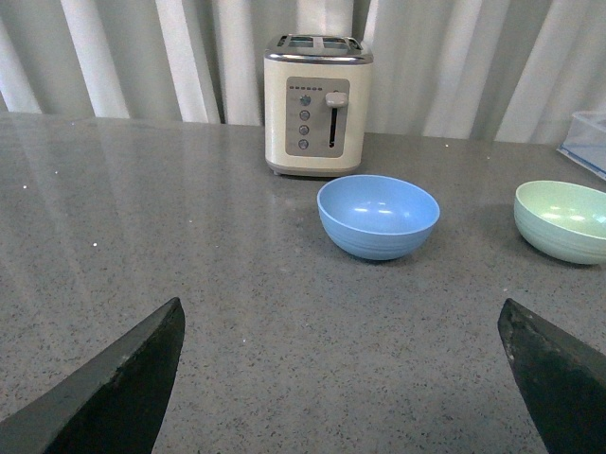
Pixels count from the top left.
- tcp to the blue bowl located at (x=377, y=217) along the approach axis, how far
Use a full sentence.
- The along-axis distance from the fingertips to the blue bowl located at (x=377, y=217) works out to 34.5 cm.
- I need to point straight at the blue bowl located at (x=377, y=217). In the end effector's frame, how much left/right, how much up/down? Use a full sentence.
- Aligning the claw with the blue bowl located at (x=377, y=217) in the gripper's own frame takes 8.6 cm right and 15.2 cm down.
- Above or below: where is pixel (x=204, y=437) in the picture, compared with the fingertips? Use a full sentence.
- Pixel (x=204, y=437) appears below the fingertips in the picture.
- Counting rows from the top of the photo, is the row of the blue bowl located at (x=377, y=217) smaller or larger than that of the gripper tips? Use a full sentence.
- The row number is smaller for the blue bowl located at (x=377, y=217).
